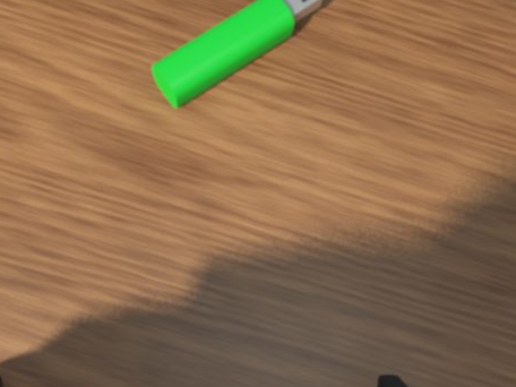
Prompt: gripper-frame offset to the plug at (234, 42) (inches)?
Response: The move is 0.5 inches to the right, 3.1 inches up and 1.8 inches forward.

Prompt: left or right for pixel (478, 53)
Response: Easy: right.

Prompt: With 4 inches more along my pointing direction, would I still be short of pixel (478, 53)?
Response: No

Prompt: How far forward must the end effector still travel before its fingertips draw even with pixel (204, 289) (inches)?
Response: About 0.7 inches.

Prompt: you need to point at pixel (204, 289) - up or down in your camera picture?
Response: Go up.

